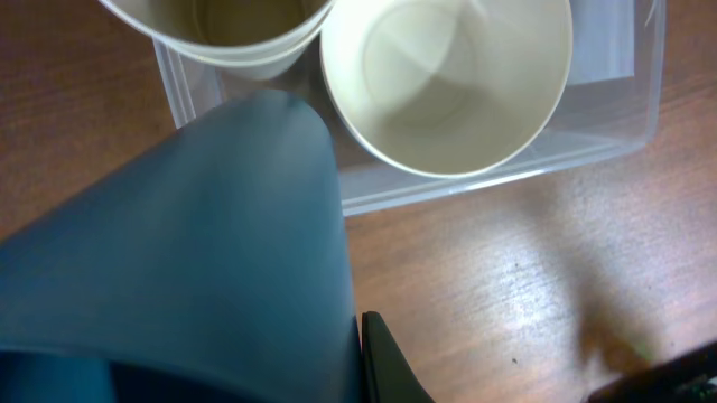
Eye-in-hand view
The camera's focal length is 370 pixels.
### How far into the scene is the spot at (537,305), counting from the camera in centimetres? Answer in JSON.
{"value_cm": 39.3}

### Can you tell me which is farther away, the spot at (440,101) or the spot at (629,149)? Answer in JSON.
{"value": "spot at (629,149)"}

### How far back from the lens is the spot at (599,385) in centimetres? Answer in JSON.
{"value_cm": 43.2}

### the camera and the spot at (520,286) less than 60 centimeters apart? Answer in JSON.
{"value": true}

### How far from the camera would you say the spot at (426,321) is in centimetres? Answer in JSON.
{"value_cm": 37.4}

